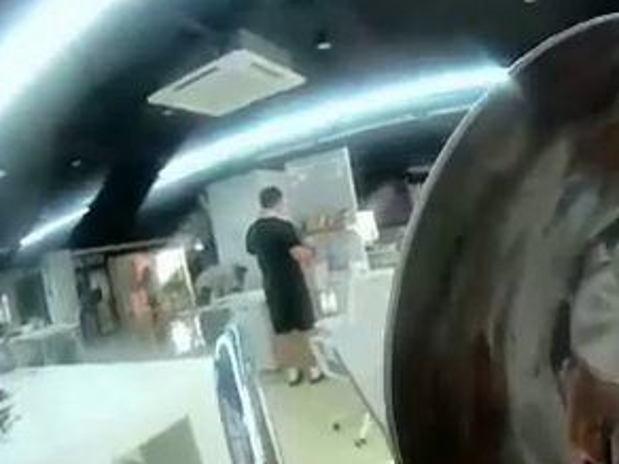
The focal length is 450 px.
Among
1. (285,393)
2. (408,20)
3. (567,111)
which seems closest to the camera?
(567,111)

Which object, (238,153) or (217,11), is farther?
(238,153)

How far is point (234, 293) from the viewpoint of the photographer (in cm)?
443.9

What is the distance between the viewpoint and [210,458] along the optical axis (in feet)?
5.186

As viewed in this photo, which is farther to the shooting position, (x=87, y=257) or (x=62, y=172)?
(x=87, y=257)

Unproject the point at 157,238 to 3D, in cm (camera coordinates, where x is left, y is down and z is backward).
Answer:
(170.4, 2.8, -483.8)

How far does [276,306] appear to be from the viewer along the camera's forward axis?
141.06 inches

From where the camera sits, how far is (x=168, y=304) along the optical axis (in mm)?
4722

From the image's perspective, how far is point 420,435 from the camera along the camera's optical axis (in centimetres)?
9.9

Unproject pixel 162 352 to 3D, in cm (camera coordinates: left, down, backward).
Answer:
(165.1, 124.5, -460.7)

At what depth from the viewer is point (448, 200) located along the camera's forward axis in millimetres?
98

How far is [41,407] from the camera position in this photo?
1545 mm

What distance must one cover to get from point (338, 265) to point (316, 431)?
1920 mm

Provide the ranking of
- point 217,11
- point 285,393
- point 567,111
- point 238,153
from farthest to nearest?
point 238,153, point 285,393, point 217,11, point 567,111

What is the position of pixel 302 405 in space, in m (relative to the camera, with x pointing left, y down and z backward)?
(0.083, 1.248, -3.096)

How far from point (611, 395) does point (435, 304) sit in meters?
0.066

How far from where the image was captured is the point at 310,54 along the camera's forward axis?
341.1cm

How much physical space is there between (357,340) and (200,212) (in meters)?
3.952

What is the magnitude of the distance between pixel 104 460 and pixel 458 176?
4.816ft

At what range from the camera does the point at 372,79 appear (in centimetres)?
395.3

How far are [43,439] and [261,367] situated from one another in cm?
291.7

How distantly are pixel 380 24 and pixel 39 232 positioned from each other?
14.889 ft

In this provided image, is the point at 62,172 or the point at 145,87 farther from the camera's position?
the point at 62,172
